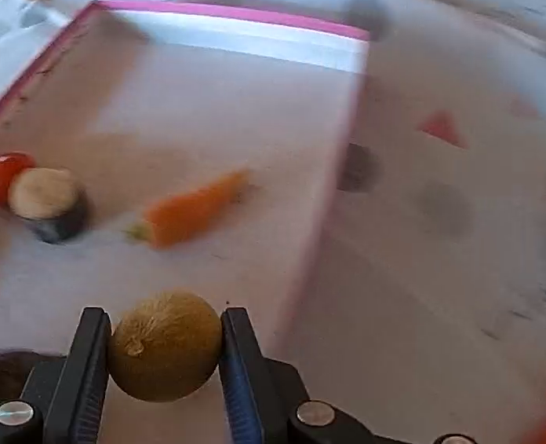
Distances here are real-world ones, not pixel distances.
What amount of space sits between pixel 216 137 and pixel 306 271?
0.089 meters

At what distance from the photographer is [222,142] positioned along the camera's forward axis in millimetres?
250

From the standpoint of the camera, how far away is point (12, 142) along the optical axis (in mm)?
250

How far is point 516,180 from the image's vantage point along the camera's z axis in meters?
0.242

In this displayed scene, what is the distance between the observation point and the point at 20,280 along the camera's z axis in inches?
8.13

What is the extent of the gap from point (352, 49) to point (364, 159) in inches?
2.56

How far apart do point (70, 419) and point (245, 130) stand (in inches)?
7.84

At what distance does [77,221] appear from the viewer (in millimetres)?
214

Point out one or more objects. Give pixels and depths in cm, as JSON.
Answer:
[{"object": "round yellow-brown fruit", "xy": [166, 352], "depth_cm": 10.2}, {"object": "pink-rimmed tray", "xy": [265, 221], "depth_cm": 22.3}]

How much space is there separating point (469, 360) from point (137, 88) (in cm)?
23.3

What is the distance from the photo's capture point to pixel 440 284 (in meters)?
0.212

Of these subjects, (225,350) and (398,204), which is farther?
(398,204)

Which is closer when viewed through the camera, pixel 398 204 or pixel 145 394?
pixel 145 394

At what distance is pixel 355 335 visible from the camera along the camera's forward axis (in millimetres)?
199

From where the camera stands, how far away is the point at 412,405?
0.184 metres

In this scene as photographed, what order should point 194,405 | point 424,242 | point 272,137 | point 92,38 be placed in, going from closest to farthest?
point 194,405 < point 424,242 < point 272,137 < point 92,38

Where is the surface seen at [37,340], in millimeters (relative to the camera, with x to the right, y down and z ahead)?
(-102, 54, 191)

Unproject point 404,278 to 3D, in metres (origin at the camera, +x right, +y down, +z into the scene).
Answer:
(0.060, 0.026, 0.213)
